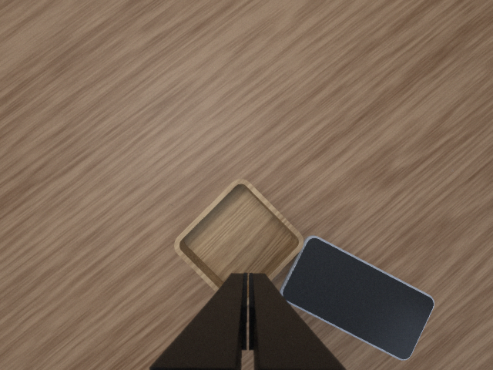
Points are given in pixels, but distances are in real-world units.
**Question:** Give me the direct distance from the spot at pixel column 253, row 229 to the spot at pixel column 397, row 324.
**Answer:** 0.174 m.

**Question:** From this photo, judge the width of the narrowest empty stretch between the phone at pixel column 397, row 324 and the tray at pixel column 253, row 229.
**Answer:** 0.008 m.

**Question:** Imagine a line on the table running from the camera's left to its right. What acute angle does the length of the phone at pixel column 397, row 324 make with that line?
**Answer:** 28 degrees.

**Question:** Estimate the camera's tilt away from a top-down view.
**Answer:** 4 degrees.

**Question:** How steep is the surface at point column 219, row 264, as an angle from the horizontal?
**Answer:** 0 degrees.

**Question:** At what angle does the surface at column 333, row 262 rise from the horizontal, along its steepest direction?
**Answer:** 0 degrees.

